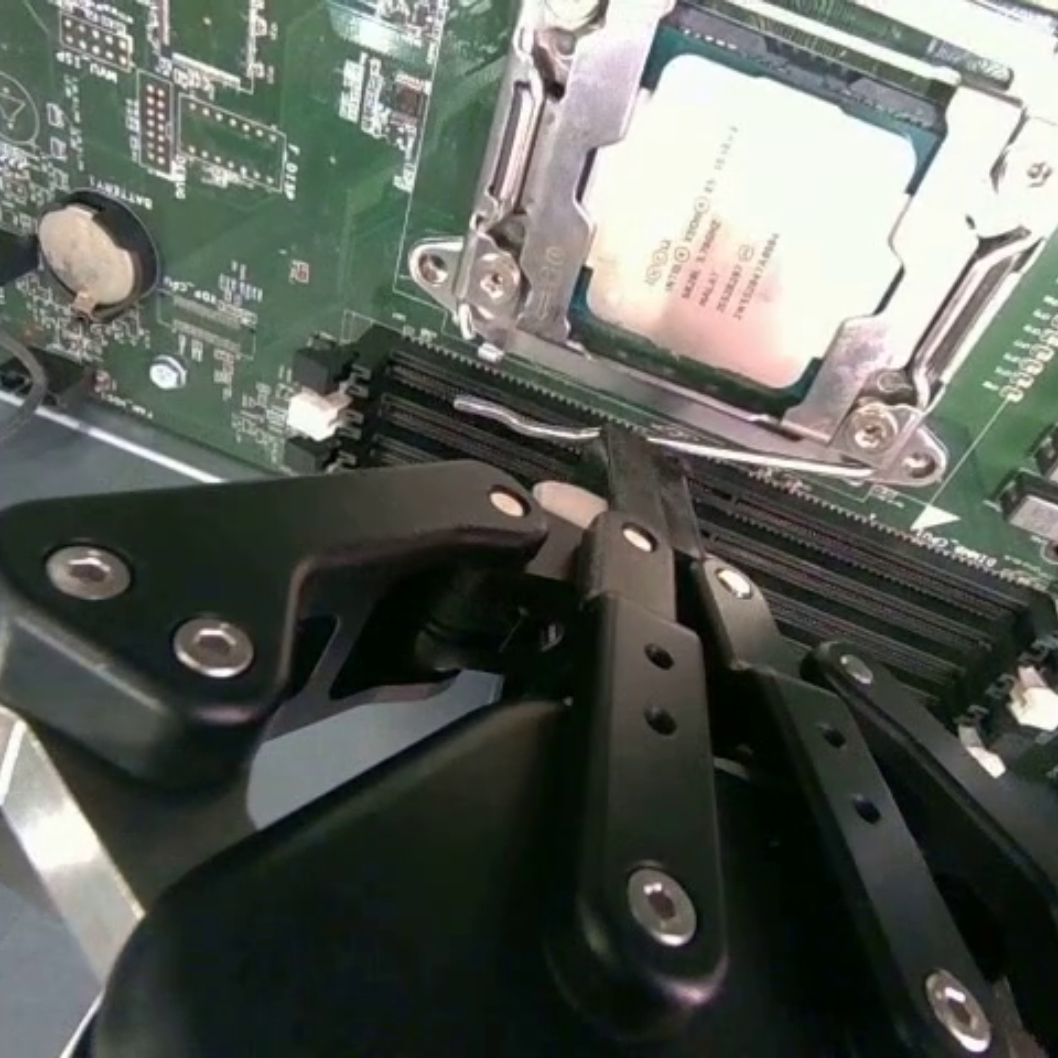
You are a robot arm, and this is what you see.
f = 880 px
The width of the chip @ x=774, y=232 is 49 millimeters.
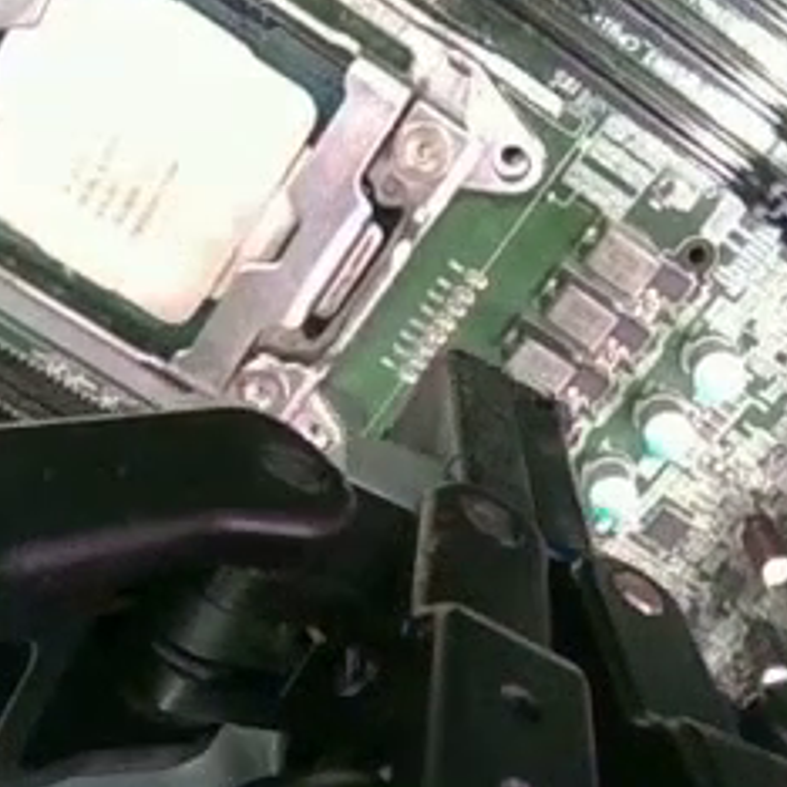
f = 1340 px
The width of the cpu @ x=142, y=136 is 45 millimeters.
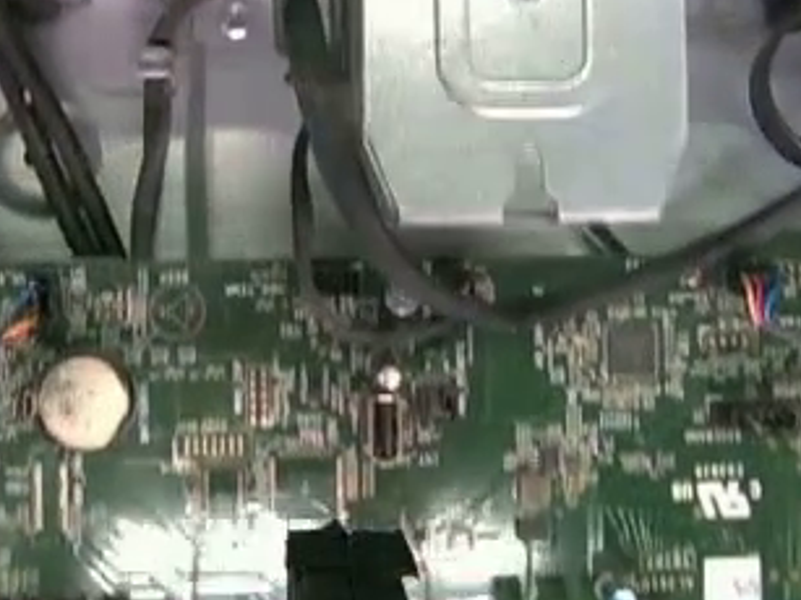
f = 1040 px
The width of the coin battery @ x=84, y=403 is 22 millimeters.
